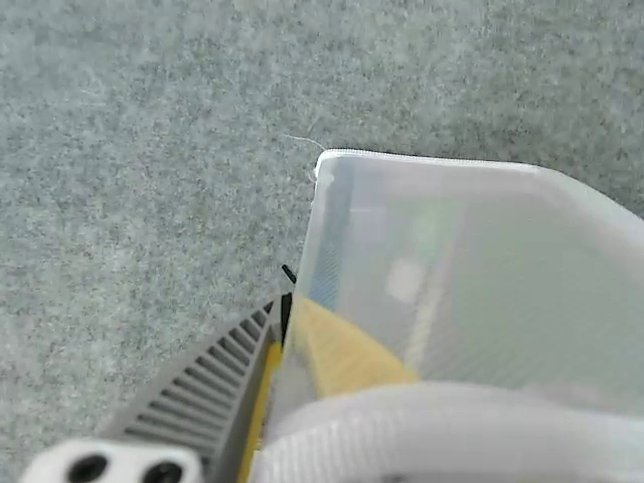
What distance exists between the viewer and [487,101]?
0.919 ft

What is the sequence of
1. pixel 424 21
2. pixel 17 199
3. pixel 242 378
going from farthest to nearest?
1. pixel 424 21
2. pixel 17 199
3. pixel 242 378

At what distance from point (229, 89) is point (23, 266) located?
15.0cm

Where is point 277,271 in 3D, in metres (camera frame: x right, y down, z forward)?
(-0.020, 0.021, 0.267)

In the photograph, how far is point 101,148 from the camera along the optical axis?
25.3cm

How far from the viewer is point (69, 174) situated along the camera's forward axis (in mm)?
252

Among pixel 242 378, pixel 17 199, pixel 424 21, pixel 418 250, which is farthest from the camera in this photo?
pixel 424 21

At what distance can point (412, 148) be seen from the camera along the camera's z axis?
266 mm

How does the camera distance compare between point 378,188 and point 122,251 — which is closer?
point 378,188

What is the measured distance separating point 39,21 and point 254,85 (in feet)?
0.391

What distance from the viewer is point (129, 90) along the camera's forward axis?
0.254 metres

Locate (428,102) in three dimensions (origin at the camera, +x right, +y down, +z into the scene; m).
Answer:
(0.070, -0.080, 0.275)

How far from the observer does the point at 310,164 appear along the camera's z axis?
26.8 centimetres

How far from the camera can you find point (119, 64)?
0.831 feet

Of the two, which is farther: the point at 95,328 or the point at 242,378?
the point at 95,328

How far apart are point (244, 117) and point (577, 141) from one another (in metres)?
0.207

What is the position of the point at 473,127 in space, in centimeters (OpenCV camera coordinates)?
(9.9, -6.6, 27.9)

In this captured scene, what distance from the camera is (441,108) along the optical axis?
277 millimetres

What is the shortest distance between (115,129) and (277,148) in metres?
0.090

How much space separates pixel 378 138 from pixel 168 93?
0.123 meters

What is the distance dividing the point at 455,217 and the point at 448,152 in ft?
0.267

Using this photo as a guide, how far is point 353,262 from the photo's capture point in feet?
0.636

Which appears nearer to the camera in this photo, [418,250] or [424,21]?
[418,250]
